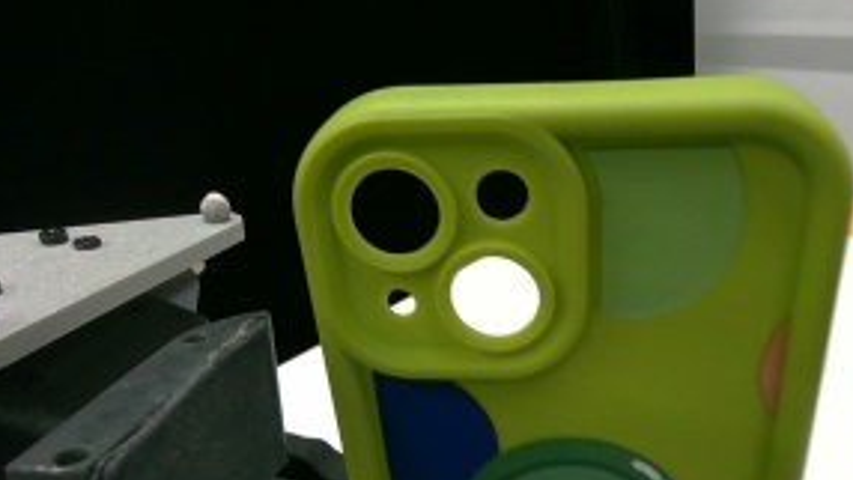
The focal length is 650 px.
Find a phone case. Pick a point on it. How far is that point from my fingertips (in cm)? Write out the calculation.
Where the fingertips would meet: pixel (570, 343), depth ≈ 11.2 cm
Phone case: pixel (571, 240), depth ≈ 7.4 cm
Forward = object depth - fingertip depth = 7.4 - 11.2 = -3.8 cm
Right of the fingertips ≈ -0.3 cm
Down from the fingertips ≈ -1.5 cm
Total distance = √(forward² + right² + down²) = √((-3.8)² + (-0.3)² + (-1.5)²) = 4.1 cm
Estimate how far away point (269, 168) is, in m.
1.185
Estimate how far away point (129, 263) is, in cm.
9.9
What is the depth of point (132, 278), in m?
0.097
